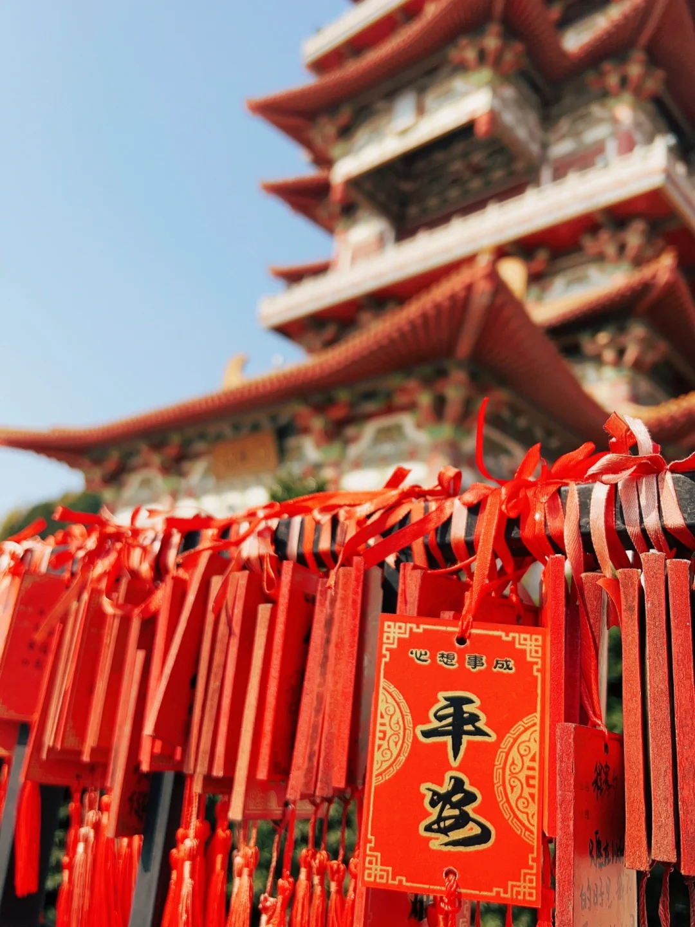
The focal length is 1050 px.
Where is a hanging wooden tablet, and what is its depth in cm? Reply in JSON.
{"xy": [659, 707], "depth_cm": 39.0}
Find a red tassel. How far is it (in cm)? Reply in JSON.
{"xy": [27, 840], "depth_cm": 59.0}
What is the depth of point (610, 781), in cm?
39.4
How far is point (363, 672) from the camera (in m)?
0.459
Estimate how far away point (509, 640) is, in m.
0.421
